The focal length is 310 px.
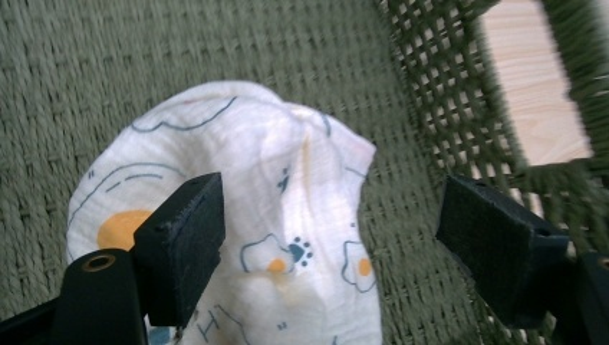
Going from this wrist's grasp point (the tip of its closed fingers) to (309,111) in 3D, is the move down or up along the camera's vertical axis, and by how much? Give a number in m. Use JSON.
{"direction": "up", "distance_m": 0.042}

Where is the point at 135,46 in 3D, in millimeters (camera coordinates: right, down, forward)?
(-96, -72, 176)

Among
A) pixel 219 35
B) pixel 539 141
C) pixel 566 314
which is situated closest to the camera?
pixel 566 314

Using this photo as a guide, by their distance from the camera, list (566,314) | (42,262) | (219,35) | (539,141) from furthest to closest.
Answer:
(539,141)
(219,35)
(42,262)
(566,314)

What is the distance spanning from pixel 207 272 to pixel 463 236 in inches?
2.86

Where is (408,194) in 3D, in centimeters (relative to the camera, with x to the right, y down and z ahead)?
(7.0, 1.5, 21.0)

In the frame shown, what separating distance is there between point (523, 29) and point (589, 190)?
0.688 feet

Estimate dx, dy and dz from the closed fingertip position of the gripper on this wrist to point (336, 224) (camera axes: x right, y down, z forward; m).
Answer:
(0.007, 0.020, 0.050)

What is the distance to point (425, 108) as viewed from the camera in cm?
20.9

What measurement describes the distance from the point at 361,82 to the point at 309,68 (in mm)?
37

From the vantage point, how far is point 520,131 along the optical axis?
0.258m

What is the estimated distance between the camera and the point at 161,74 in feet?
0.585

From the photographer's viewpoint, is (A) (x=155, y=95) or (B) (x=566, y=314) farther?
(A) (x=155, y=95)

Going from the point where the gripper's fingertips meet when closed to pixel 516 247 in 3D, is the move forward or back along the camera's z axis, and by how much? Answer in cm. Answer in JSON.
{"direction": "back", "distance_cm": 4.4}

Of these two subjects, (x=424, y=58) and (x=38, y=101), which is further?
(x=424, y=58)

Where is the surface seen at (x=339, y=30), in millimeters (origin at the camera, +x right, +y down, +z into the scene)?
(24, -98, 215)

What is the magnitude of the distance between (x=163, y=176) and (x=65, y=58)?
0.329 feet

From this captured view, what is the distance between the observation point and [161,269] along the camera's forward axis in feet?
0.219

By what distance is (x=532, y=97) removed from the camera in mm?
267

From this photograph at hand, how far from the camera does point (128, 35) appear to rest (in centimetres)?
17.6

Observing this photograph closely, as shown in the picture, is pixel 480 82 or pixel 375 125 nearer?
pixel 480 82

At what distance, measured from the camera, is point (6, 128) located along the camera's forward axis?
0.154 m

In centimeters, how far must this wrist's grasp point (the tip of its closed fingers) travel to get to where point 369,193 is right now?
9.5

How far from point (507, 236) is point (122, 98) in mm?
186

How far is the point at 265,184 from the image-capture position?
0.439 ft

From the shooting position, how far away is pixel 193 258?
0.077m
